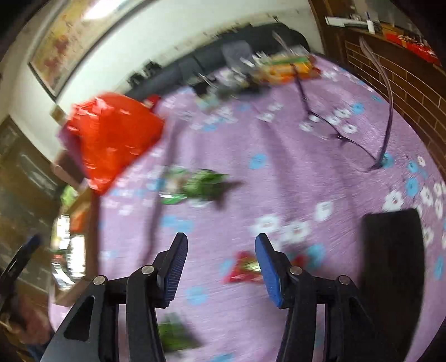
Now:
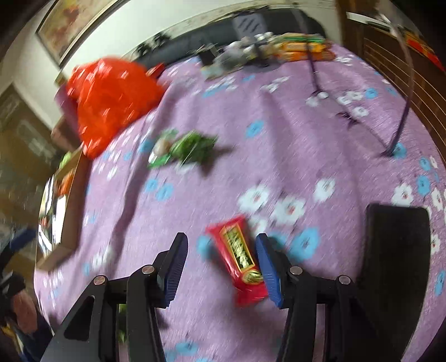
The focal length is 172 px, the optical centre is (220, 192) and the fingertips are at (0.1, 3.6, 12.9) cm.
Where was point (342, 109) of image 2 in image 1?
[333, 130]
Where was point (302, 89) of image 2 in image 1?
[295, 115]
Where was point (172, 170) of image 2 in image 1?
[188, 206]
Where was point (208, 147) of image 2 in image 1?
[219, 183]
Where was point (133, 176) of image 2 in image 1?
[148, 211]
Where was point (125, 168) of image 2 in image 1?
[138, 204]
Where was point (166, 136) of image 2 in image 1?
[178, 175]
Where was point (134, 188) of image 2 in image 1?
[150, 222]
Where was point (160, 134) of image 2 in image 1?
[170, 172]
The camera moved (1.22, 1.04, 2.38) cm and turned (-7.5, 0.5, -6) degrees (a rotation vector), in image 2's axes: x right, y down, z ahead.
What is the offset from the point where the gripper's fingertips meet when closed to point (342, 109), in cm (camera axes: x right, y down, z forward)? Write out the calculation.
Match in image 1: (333, 130)
Lens distortion: too large to triangulate
Depth by eye ≈ 15.4 cm
Right of the camera ≈ 15.2 cm
Down from the camera ≈ -10.3 cm
Offset = (right, down, depth) − fingertips = (15.2, -10.3, 15.4) − (0.1, 3.6, 12.9) = (15.1, -13.9, 2.5) cm
Between the fingers? no
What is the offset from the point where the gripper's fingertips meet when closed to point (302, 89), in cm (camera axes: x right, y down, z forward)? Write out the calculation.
Match in image 1: (295, 115)
Lens distortion: too large to triangulate
Depth by eye ≈ 19.4 cm
Right of the camera ≈ 11.9 cm
Down from the camera ≈ -14.8 cm
Offset = (right, down, depth) − fingertips = (11.9, -14.8, 19.4) − (0.1, 3.6, 12.9) = (11.8, -18.4, 6.5) cm
Between the fingers? no
